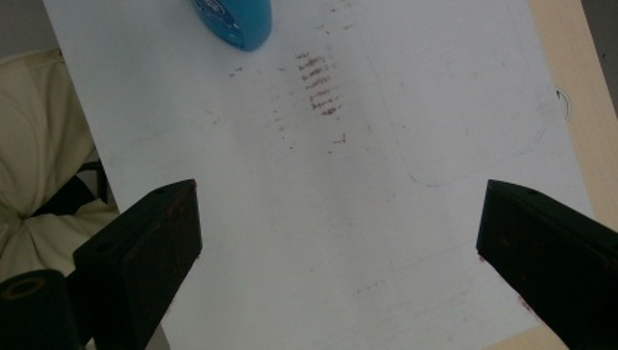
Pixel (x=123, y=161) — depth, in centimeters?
Estimated at 32.8 cm.
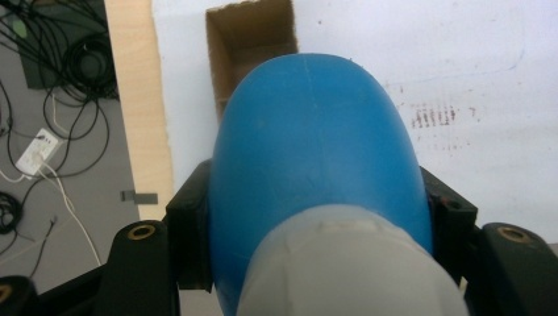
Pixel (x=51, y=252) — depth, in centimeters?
Estimated at 147.3 cm.
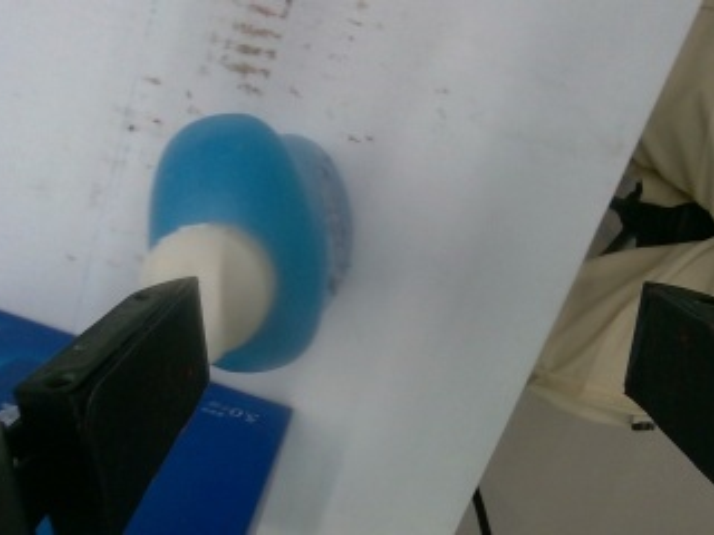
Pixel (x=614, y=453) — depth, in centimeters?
Estimated at 104.8 cm.
